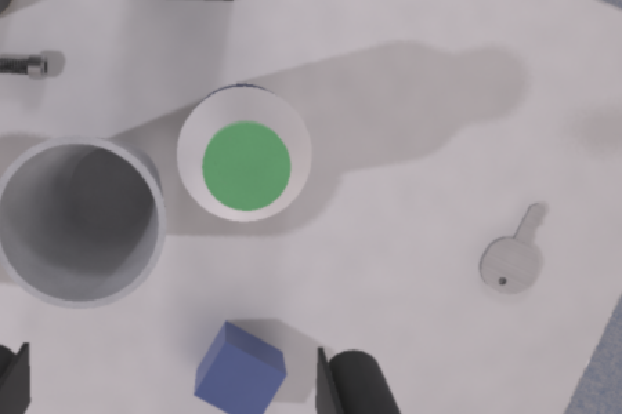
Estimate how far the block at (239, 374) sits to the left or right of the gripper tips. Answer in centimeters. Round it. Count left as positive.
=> -2
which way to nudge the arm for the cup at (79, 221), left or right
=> left
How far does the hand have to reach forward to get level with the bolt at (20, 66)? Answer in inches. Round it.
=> 8
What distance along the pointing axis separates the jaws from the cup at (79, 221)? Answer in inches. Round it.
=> 8
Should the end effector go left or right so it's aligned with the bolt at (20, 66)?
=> left
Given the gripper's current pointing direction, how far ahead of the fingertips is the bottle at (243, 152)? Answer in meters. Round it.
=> 0.09
